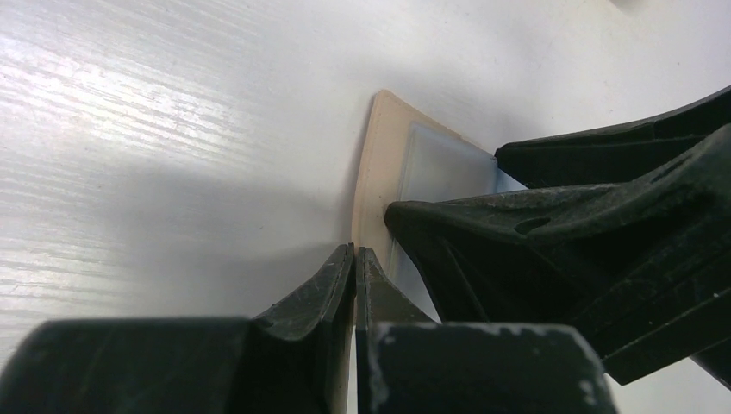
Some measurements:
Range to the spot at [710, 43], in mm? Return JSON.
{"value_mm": 356}
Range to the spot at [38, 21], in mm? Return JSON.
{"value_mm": 113}
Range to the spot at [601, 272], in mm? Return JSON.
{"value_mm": 88}
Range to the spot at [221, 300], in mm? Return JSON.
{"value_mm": 148}
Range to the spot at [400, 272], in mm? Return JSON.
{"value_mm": 187}
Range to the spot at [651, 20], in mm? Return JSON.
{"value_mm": 296}
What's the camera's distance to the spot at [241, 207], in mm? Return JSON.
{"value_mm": 149}
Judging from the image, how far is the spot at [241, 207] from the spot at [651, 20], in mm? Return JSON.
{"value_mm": 348}
